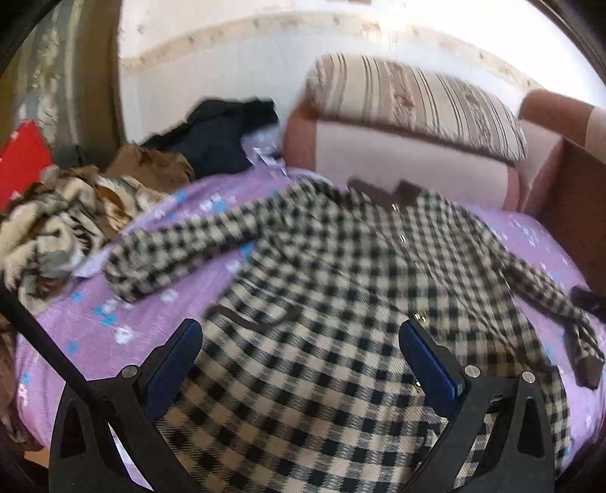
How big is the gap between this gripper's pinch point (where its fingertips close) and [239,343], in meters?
0.104

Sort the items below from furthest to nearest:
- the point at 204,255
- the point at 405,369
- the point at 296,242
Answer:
the point at 296,242, the point at 204,255, the point at 405,369

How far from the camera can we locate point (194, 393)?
0.153 meters

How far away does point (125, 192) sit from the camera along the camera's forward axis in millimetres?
369

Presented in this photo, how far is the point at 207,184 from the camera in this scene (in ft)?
1.537

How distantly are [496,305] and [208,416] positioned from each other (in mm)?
373

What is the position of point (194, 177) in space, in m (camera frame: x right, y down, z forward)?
(-0.261, -0.188, 0.506)

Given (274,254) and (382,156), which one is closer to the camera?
(274,254)

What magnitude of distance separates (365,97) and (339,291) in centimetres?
51.2

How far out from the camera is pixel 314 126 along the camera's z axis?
0.559 metres

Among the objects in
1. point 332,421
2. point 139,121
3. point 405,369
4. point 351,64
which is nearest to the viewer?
point 332,421

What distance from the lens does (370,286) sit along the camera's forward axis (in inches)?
10.49

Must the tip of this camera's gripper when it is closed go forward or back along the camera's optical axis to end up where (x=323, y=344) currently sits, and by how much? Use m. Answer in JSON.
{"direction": "forward", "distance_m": 0.082}

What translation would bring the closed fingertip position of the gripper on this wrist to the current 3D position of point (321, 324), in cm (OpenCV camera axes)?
(2.1, 3.7, 10.0)

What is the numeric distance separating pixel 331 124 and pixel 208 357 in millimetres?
588

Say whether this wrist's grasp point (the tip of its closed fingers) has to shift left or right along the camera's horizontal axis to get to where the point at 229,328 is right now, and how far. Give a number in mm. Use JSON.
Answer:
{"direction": "left", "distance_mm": 69}

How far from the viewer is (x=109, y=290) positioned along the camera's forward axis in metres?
0.249

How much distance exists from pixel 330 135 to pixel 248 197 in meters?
0.280

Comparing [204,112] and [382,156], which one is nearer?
[382,156]

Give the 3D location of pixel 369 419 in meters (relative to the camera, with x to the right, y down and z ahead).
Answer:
(0.056, 0.136, 0.152)

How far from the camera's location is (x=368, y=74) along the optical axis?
0.493 meters

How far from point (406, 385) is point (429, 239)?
0.893 ft

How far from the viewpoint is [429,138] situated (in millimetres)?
507

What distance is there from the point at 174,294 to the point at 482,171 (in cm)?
79.8

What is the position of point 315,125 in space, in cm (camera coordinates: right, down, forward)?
(3.8, -34.4, 55.8)

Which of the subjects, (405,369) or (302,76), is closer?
(405,369)

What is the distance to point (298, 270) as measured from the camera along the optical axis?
0.293 m
